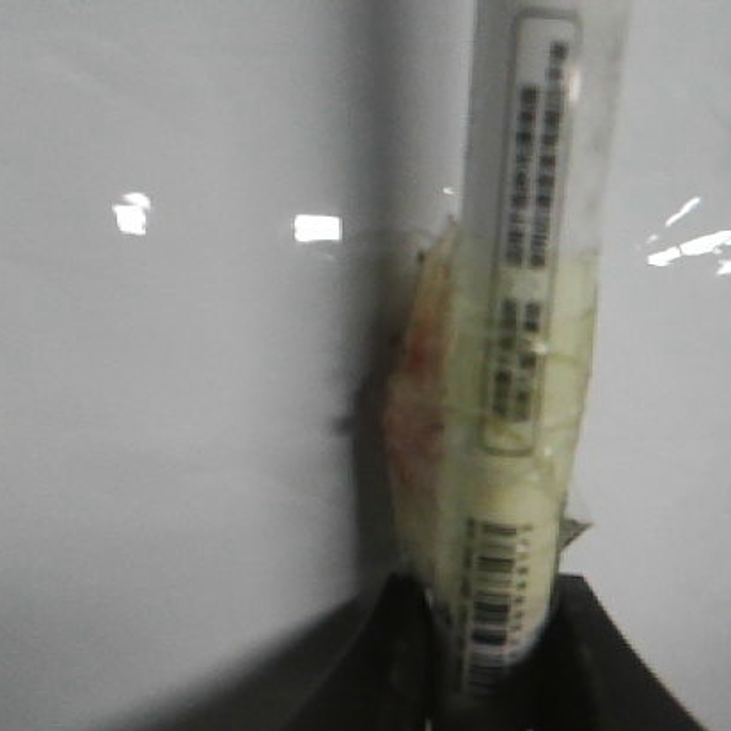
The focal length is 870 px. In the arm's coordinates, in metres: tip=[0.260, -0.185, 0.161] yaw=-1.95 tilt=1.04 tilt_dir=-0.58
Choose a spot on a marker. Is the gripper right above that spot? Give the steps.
Marker: at (515, 446)
Spot straight below the gripper: (485, 639)
Offset right in the picture ≈ -0.012 m (as if seen from straight overhead; perspective puts the point's pixel right of the landing spot)
Offset up in the picture ≈ 0.005 m
Picture right, in the arm's axes = (cos(yaw), sin(yaw)) = (cos(-1.95), sin(-1.95)) = (-0.370, -0.929)
Picture up, in the arm's axes = (-sin(yaw), cos(yaw)) = (0.929, -0.370)
Move = offset right * picture right + offset up * picture up = -0.012 * (-0.370, -0.929) + 0.005 * (0.929, -0.370) = (0.009, 0.009) m
Goal = tip + move = (0.260, -0.185) + (0.009, 0.009) = (0.269, -0.176) m
Distance to move = sqrt(0.009^2 + 0.009^2) = 0.013 m
Lined up (within 0.02 m)? 0.013 < 0.02, so yes
